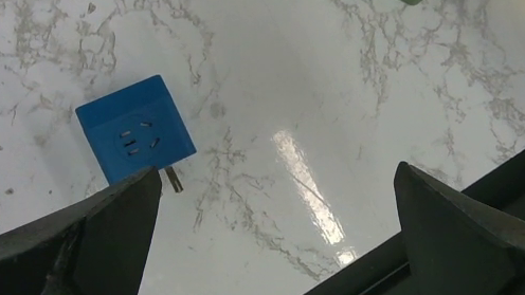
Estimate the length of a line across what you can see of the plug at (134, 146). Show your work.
True size ≈ 5.8 cm
Edges: (99, 163), (183, 124)
Size in the image = √((183 - 99)² + (163 - 124)²) = 93 px
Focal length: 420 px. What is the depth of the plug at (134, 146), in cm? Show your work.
Distance = focal length × true size / size in the image = 420 × 5.8 / 93 = 26.2 cm
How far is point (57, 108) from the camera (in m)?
0.312
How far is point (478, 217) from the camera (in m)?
0.095
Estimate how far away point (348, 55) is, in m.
0.370
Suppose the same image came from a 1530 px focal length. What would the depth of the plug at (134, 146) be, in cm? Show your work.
Distance = focal length × true size / size in the image = 1530 × 5.8 / 93 = 95.4 cm
